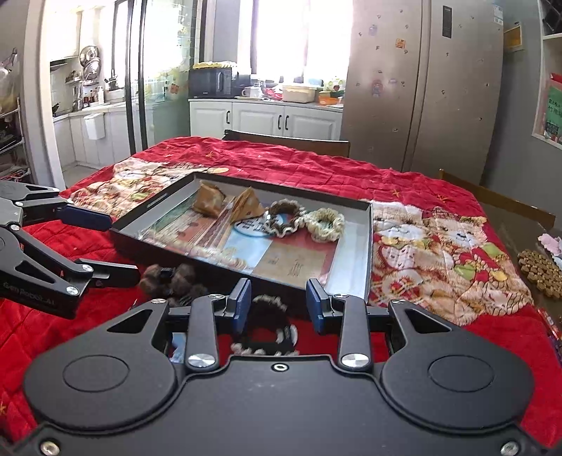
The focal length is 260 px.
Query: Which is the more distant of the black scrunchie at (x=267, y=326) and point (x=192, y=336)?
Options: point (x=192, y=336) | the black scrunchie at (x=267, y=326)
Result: the black scrunchie at (x=267, y=326)
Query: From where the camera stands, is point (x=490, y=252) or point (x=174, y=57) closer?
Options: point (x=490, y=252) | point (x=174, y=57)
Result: point (x=490, y=252)
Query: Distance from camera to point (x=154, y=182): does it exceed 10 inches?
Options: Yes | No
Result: Yes
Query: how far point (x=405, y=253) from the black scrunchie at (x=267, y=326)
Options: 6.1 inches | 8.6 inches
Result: 8.6 inches
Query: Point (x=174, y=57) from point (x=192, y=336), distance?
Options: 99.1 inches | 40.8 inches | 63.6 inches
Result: 99.1 inches
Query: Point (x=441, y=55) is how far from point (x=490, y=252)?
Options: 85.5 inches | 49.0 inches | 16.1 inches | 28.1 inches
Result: 49.0 inches
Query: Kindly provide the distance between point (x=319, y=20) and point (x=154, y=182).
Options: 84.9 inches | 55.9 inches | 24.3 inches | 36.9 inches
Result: 84.9 inches
